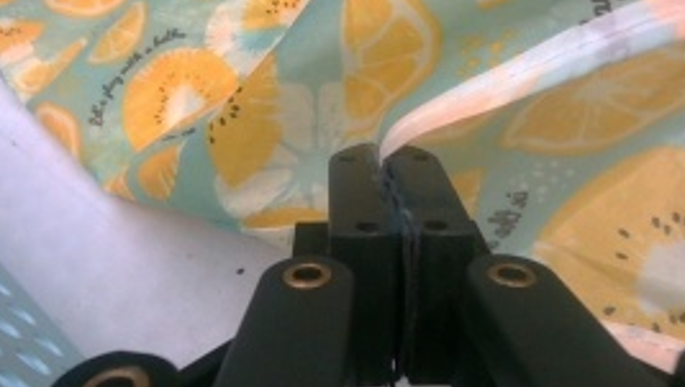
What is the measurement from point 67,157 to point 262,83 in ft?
0.347

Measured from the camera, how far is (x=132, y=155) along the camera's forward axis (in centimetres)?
19.1

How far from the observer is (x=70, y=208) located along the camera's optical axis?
197mm

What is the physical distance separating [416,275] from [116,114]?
0.511 ft

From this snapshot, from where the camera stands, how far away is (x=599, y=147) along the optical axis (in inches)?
5.34

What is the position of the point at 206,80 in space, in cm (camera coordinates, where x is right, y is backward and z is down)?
(-4.8, -19.9, -3.9)

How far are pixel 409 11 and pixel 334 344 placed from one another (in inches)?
3.55

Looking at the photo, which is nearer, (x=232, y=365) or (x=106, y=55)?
(x=232, y=365)

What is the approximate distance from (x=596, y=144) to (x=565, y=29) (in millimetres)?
29

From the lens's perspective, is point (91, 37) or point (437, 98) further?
point (91, 37)

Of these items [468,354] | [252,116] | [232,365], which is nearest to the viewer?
[232,365]

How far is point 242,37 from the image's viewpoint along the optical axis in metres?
0.206

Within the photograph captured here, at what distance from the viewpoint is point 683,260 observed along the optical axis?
0.120m

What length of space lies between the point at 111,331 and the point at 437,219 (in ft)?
0.402

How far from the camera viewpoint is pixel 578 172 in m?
0.133

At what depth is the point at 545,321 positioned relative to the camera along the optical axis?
6.8cm

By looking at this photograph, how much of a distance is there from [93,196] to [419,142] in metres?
0.127

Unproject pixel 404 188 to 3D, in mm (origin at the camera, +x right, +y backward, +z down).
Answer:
(11, -100, -1)

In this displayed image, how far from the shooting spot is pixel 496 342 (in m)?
0.068

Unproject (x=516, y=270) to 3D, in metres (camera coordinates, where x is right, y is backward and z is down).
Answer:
(0.025, -0.080, 0.011)

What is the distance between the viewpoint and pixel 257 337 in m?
0.066

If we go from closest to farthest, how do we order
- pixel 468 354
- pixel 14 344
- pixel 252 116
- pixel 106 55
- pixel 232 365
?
pixel 232 365, pixel 468 354, pixel 14 344, pixel 252 116, pixel 106 55

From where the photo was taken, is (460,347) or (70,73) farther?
(70,73)
